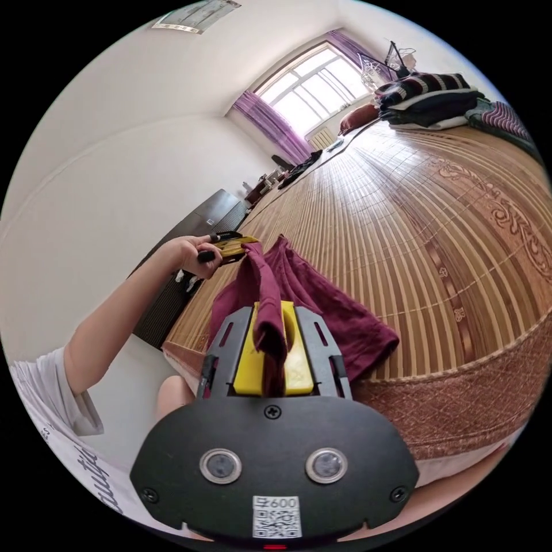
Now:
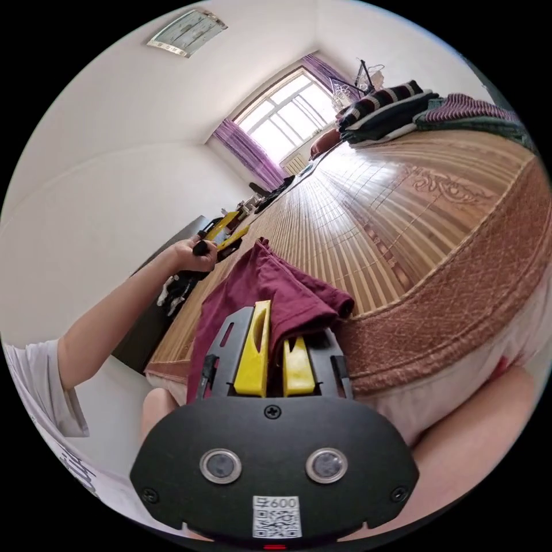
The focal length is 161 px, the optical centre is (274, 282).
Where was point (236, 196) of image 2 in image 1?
[257, 169]
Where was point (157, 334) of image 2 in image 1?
[175, 311]
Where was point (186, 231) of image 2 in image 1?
[205, 205]
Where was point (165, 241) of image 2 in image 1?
[183, 217]
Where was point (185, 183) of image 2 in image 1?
[204, 156]
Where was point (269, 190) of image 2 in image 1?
[293, 163]
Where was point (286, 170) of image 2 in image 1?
[312, 144]
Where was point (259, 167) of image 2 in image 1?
[282, 139]
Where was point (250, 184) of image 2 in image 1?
[273, 157]
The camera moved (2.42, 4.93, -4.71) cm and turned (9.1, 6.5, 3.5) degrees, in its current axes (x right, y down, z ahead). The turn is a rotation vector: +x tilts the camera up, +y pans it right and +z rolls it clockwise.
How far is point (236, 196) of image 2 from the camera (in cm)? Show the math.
In image 1: (257, 169)
Lens distortion: too large to triangulate
Depth ~ 332.2 cm
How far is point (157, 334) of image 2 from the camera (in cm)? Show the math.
In image 1: (175, 311)
Lens distortion: too large to triangulate
Depth ~ 123.0 cm
